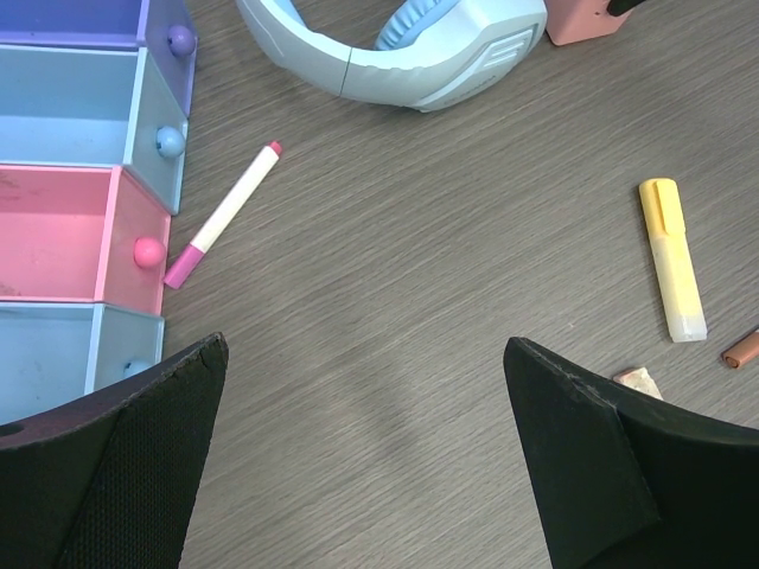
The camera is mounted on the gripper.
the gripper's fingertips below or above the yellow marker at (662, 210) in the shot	below
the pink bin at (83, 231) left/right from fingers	left: 19.4 cm
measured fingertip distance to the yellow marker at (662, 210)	27.5 cm
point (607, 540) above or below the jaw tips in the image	below
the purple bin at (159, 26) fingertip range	26.2 cm
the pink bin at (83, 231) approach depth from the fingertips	14.6 cm
